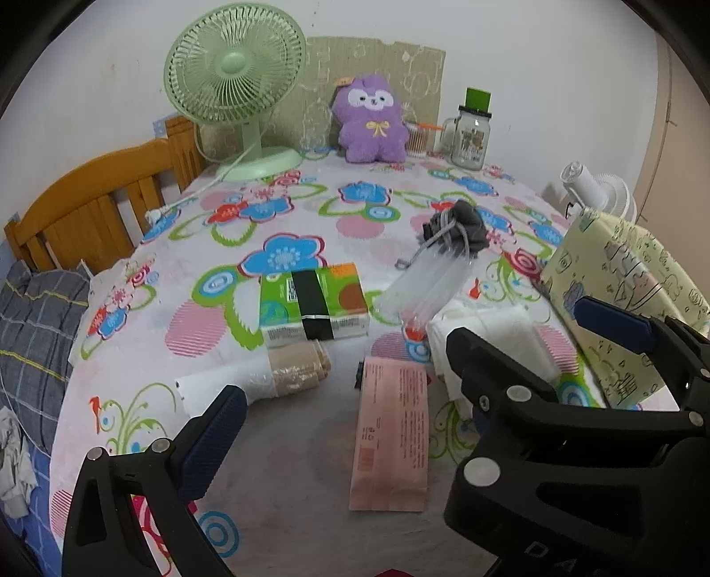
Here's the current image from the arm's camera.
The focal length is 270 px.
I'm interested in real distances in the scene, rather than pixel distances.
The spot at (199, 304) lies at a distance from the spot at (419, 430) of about 19.6 cm.
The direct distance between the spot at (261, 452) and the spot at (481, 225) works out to 25.8 cm.
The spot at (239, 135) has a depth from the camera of 48.7 cm.
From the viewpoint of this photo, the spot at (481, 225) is 23.5 cm away.
